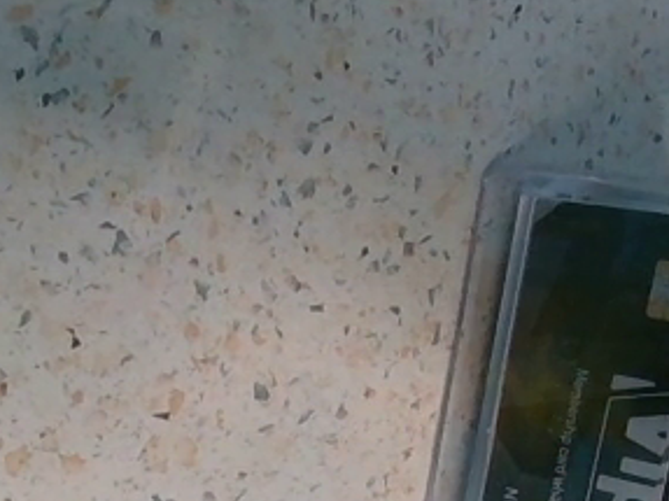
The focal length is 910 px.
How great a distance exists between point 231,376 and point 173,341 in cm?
1.4

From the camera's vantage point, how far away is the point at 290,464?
0.162 m

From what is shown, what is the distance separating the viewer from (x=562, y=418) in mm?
184

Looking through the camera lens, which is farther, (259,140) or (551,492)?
(551,492)

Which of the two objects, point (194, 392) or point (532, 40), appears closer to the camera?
point (194, 392)

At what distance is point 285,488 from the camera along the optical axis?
0.162 meters

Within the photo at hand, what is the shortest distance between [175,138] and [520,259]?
8.4 cm

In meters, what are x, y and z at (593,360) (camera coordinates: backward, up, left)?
(-0.182, -0.022, -0.050)

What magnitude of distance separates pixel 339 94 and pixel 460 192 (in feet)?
0.126

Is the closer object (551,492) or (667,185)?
(551,492)

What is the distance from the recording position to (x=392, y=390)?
0.178 m

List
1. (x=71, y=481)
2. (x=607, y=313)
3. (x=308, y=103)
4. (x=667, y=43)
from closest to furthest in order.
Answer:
(x=71, y=481), (x=308, y=103), (x=607, y=313), (x=667, y=43)

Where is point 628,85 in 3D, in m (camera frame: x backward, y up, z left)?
(-0.215, 0.036, -0.064)

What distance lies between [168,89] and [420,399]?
86 mm

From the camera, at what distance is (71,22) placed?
0.388 ft

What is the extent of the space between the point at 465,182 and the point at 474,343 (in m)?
0.035

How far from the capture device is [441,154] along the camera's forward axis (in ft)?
0.575

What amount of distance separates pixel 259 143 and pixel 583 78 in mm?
89

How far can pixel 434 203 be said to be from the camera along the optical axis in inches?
6.95

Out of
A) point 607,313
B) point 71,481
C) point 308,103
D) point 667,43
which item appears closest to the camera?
point 71,481

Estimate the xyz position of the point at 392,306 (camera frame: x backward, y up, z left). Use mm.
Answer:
(-173, -11, -11)

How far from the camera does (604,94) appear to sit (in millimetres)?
210

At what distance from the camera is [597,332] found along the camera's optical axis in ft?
0.598
